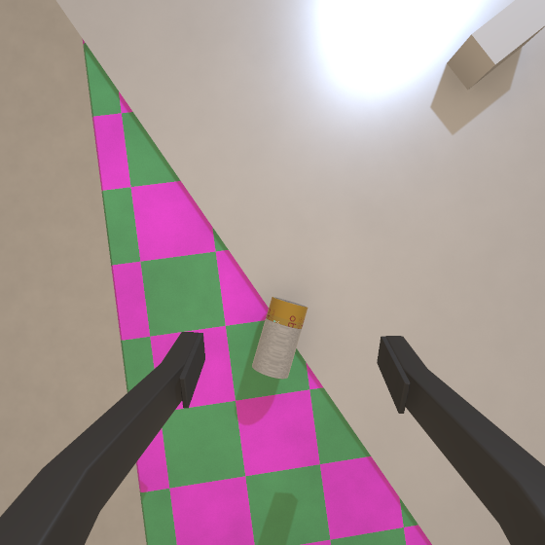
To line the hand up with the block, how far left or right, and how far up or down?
5.5 inches to the right, 6.3 inches up
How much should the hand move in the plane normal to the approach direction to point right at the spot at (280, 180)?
0.2 inches to the left, 2.8 inches up
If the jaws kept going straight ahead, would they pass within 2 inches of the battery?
yes
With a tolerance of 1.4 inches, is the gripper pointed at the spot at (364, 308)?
no
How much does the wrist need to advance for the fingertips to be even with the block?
4.9 inches
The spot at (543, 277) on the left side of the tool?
no
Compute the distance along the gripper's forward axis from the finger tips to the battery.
1.6 inches
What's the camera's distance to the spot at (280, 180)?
9.5 inches
